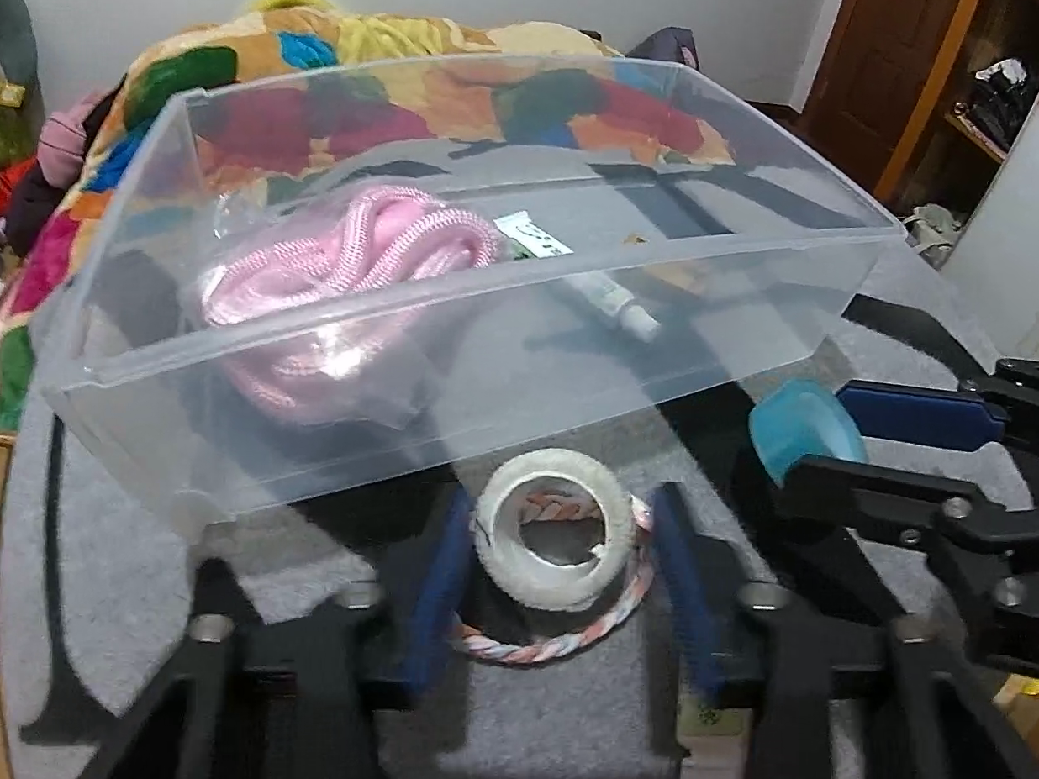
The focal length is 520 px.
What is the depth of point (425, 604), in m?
0.08
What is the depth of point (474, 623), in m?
0.12
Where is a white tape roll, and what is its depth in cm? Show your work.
Position in the image: (542, 585)
Edge pixels: (489, 481), (617, 575)
Span in the image = √((617 − 489)² + (575 − 481)²) = 159 px
Actual span ≈ 3.7 cm
Distance = focal length × actual span / span in the image = 520 × 3.7 / 159 = 12.1 cm
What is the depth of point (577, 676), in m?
0.12
